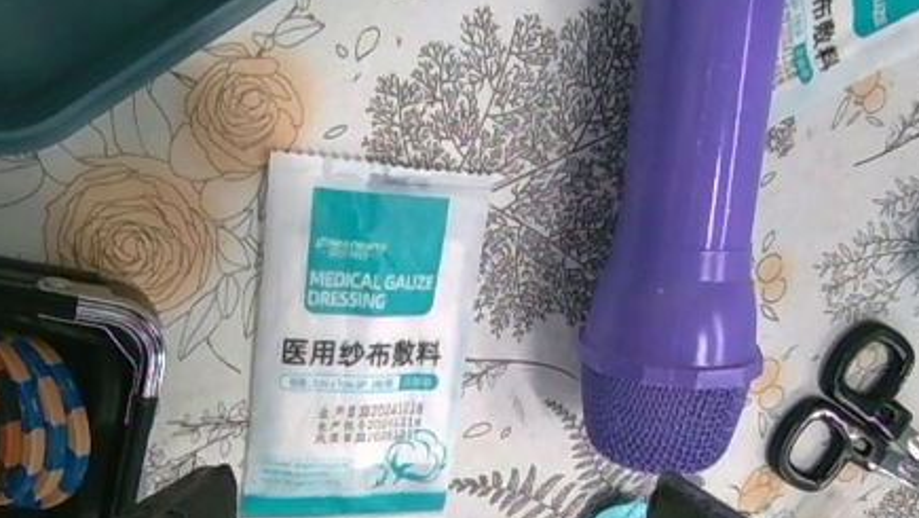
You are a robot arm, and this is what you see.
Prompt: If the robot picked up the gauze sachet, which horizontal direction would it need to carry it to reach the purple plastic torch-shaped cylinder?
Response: right

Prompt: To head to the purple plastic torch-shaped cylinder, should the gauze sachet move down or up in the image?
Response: down

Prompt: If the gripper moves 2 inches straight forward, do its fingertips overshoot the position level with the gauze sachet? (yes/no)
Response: no

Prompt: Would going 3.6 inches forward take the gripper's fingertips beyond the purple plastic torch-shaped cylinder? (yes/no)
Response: yes

